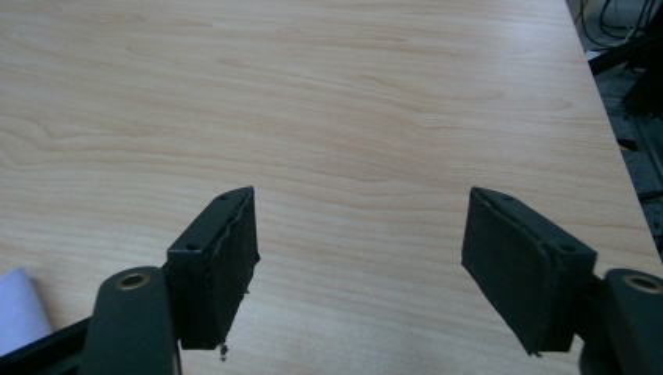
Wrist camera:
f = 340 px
Prompt: How much more distant from the viewpoint is the spot at pixel [440, 55] than the spot at pixel [546, 357]? Roughly is fine.
Response: 138 millimeters

Prompt: Say the depth of the spot at pixel [415, 225]. Roughly is fine.
Response: 169 millimeters

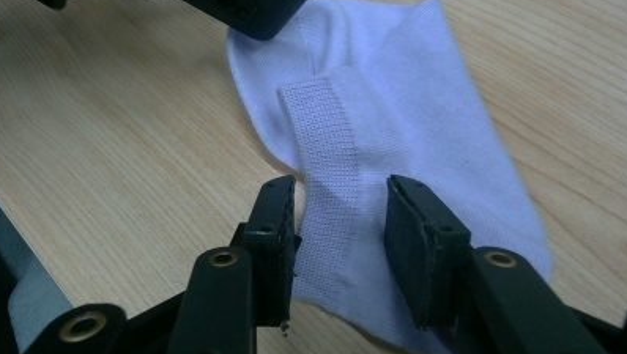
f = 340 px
Prompt: Say the depth of the spot at pixel [93, 241]. Roughly is fine.
Response: 115 millimeters

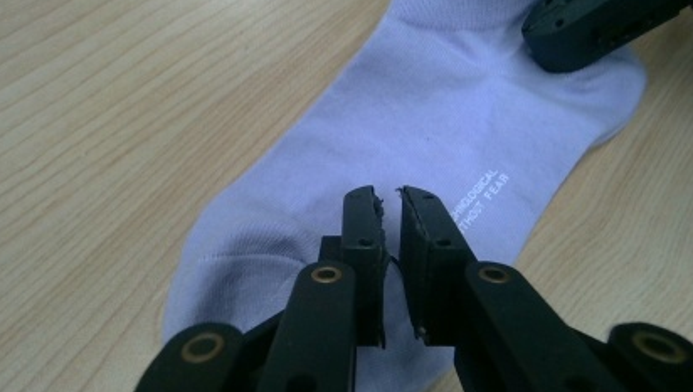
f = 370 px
Prompt: Say the depth of the spot at pixel [443, 150]. Roughly is fine.
Response: 113 millimeters

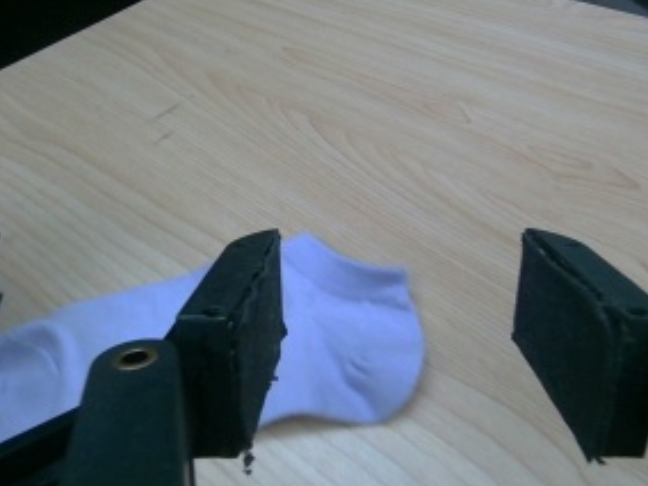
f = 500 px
Prompt: Say the depth of the spot at pixel [386, 169]. Roughly is fine.
Response: 272 millimeters

